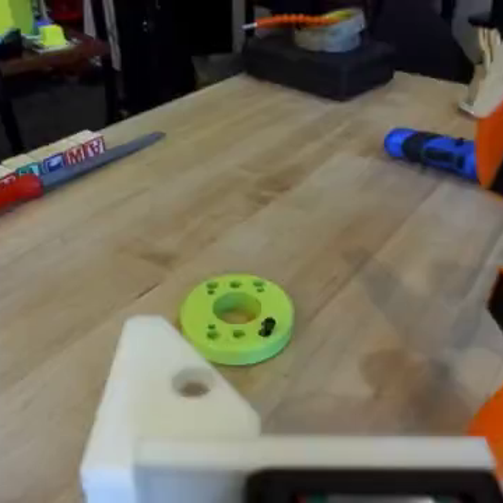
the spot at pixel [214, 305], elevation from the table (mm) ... 17
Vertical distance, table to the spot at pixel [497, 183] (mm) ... 148
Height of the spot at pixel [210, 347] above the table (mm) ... 18
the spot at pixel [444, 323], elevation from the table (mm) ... 0
